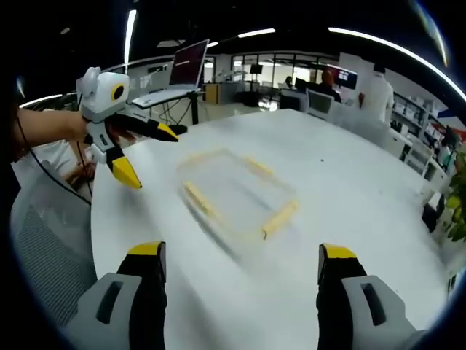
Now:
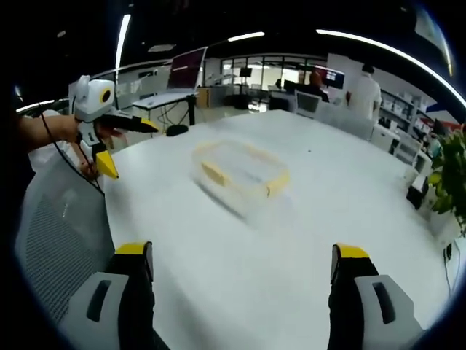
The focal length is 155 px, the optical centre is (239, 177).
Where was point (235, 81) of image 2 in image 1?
[246, 78]
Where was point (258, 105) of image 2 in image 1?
[269, 103]
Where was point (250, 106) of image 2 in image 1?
[260, 103]
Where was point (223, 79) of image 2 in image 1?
[233, 76]
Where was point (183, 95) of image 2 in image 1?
[183, 91]
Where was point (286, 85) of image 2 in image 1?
[297, 83]
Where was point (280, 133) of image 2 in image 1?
[289, 137]
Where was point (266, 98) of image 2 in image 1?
[276, 95]
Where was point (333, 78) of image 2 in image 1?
[345, 78]
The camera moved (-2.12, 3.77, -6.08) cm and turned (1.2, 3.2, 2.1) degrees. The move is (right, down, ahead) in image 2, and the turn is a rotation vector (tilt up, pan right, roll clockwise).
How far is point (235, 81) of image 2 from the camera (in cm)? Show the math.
In image 1: (246, 78)
Lens distortion: too large to triangulate
Estimated depth ≈ 501.9 cm
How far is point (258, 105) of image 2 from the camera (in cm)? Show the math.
In image 1: (269, 103)
Lens distortion: too large to triangulate
Estimated depth ≈ 484.0 cm
